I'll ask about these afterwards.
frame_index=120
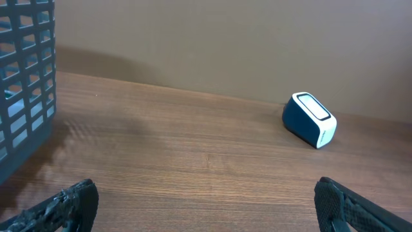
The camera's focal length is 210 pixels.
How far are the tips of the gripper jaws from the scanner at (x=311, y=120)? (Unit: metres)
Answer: 0.441
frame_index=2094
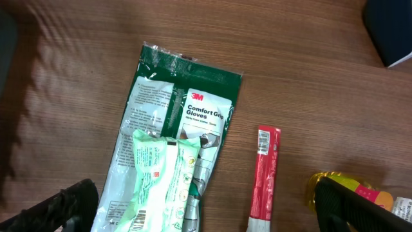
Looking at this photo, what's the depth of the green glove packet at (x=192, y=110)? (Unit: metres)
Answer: 0.271
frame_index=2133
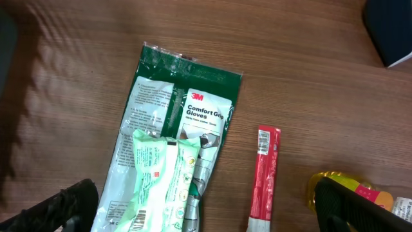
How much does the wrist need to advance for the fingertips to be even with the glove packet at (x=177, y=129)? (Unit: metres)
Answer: 0.163
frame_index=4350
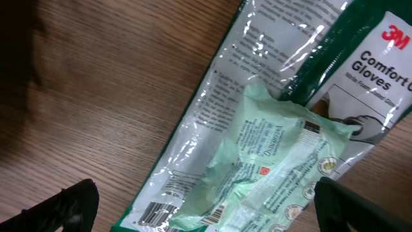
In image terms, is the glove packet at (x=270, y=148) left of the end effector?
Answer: Nope
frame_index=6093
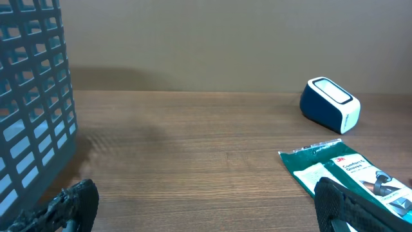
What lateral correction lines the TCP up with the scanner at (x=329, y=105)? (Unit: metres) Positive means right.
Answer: +0.266
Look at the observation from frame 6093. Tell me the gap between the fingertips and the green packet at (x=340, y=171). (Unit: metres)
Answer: 0.323
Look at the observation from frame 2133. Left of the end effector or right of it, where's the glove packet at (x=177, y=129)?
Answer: left
